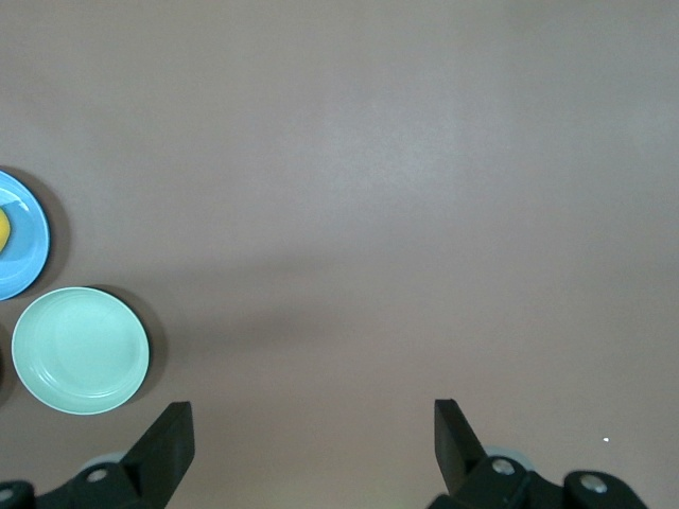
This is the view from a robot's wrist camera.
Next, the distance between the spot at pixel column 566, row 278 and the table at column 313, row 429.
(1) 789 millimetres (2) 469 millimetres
2
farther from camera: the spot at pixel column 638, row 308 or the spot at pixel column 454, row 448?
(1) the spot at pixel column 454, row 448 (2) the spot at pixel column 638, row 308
2
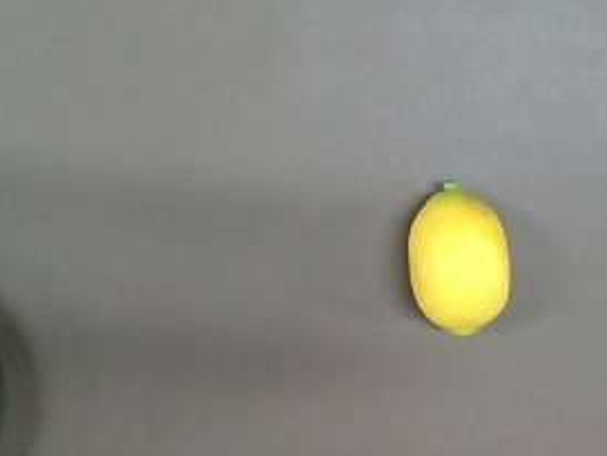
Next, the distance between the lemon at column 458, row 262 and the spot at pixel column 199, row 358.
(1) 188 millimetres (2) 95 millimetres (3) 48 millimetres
1
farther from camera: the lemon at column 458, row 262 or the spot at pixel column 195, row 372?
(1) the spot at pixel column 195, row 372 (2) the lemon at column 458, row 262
1
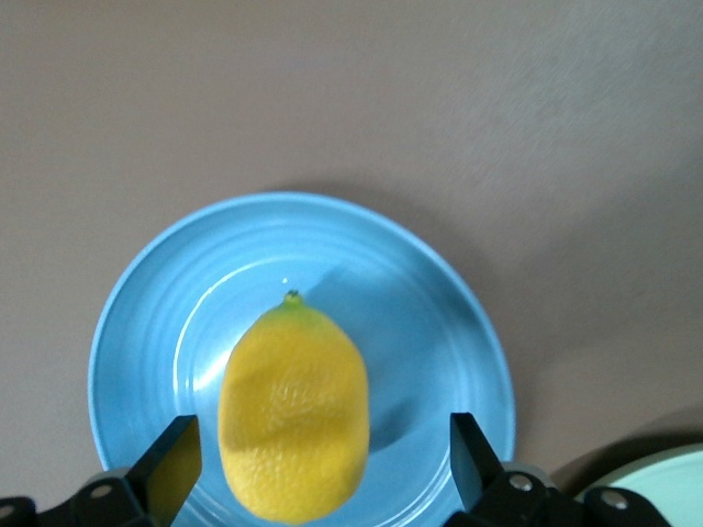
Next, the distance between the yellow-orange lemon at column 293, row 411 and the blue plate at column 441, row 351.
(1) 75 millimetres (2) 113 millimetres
1
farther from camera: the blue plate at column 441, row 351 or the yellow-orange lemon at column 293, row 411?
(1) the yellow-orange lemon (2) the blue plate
2
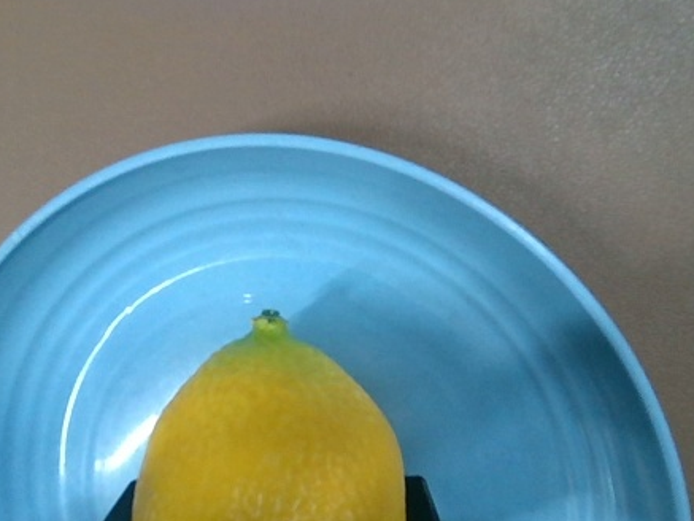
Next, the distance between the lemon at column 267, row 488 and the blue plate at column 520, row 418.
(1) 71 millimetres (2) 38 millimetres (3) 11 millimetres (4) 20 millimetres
1
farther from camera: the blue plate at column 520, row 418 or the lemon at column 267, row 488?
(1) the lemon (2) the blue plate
2
